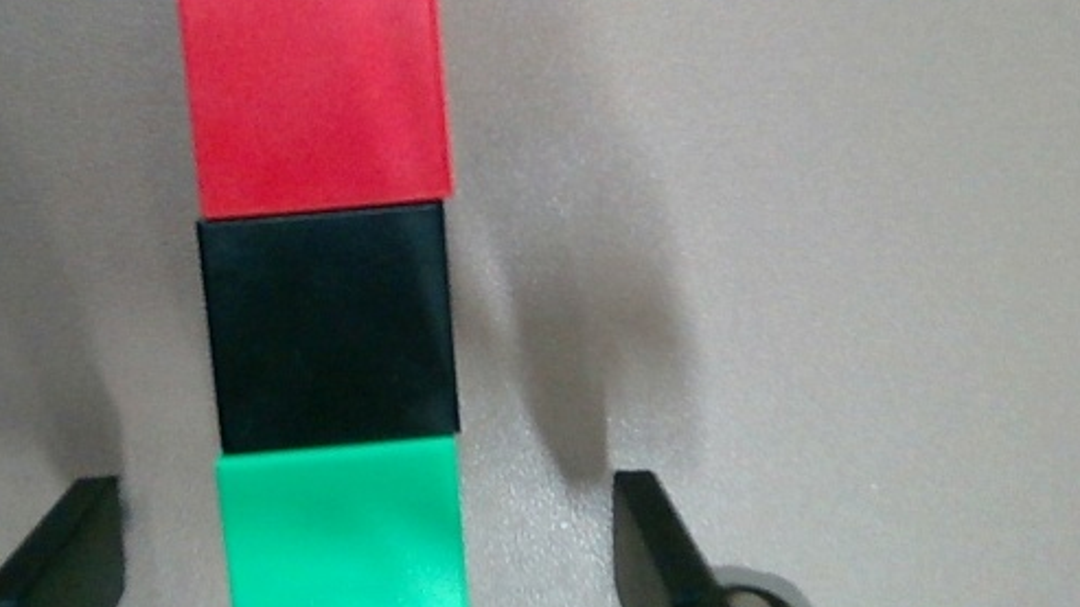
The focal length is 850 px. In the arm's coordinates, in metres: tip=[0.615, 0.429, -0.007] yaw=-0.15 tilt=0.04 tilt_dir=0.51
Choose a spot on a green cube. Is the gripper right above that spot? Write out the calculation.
Green cube: pixel (349, 555)
Going straight down, the gripper lands at: (368, 489)
Offset right in the picture ≈ -0.001 m
Offset up in the picture ≈ 0.010 m, ignoring height (the point only appears below the landing spot because of the viewpoint)
Picture right, in the arm's axes = (cos(yaw), sin(yaw)) = (cos(-0.15), sin(-0.15)) = (0.989, -0.149)
Picture up, in the arm's axes = (-sin(yaw), cos(yaw)) = (0.149, 0.989)
Move = offset right × picture right + offset up × picture up = -0.001 × (0.989, -0.149) + 0.010 × (0.149, 0.989) = (0.001, 0.010) m
New position = tip + move = (0.615, 0.429) + (0.001, 0.010) = (0.616, 0.439) m
Distance to move = √(0.001² + 0.010²) = 0.010 m
Lined up (within 0.02 m)? 0.010 < 0.02, so yes
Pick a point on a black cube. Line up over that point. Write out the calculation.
Black cube: pixel (327, 329)
Going straight down, the gripper lands at: (368, 489)
Offset right in the picture ≈ -0.004 m
Offset up in the picture ≈ 0.044 m
Picture right, in the arm's axes = (cos(yaw), sin(yaw)) = (cos(-0.15), sin(-0.15)) = (0.989, -0.149)
Picture up, in the arm's axes = (-sin(yaw), cos(yaw)) = (0.149, 0.989)
Move = offset right × picture right + offset up × picture up = -0.004 × (0.989, -0.149) + 0.044 × (0.149, 0.989) = (0.003, 0.044) m
New position = tip + move = (0.615, 0.429) + (0.003, 0.044) = (0.618, 0.473) m
Distance to move = √(0.003² + 0.044²) = 0.044 m
Already lined up (within 0.02 m)? 0.044 ≥ 0.02, so no
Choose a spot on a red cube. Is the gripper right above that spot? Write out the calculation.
Red cube: pixel (314, 79)
Going straight down, the gripper lands at: (368, 489)
Offset right in the picture ≈ -0.005 m
Offset up in the picture ≈ 0.077 m
Picture right, in the arm's axes = (cos(yaw), sin(yaw)) = (cos(-0.15), sin(-0.15)) = (0.989, -0.149)
Picture up, in the arm's axes = (-sin(yaw), cos(yaw)) = (0.149, 0.989)
Move = offset right × picture right + offset up × picture up = -0.005 × (0.989, -0.149) + 0.077 × (0.149, 0.989) = (0.007, 0.077) m
New position = tip + move = (0.615, 0.429) + (0.007, 0.077) = (0.622, 0.506) m
Distance to move = √(0.007² + 0.077²) = 0.077 m
Lined up (within 0.02 m)? 0.077 ≥ 0.02, so no
